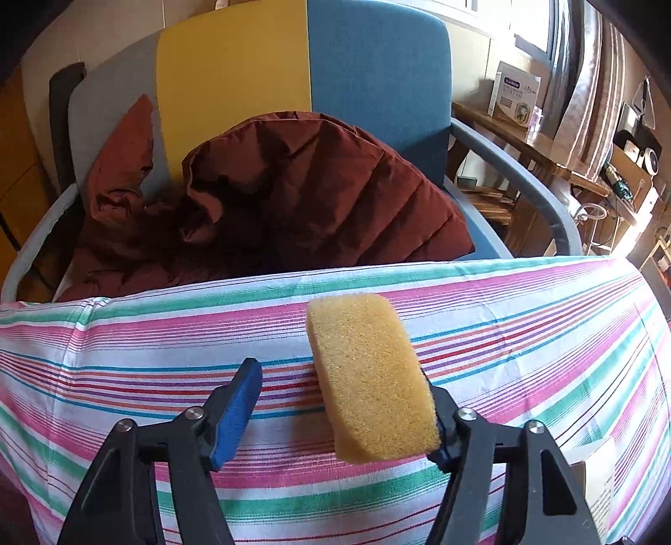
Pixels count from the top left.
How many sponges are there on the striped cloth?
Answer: There is one sponge.
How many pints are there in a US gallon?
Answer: 8 pints
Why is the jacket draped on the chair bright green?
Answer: It isn't green; it's reddish-brown.
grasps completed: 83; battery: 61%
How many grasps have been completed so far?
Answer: 83 grasps
Of the two, the point at (324, 170) and the yellow sponge at (369, 377), which is closest to the camera?
Answer: yellow sponge at (369, 377)
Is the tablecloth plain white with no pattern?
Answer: No, it has colourful stripes.
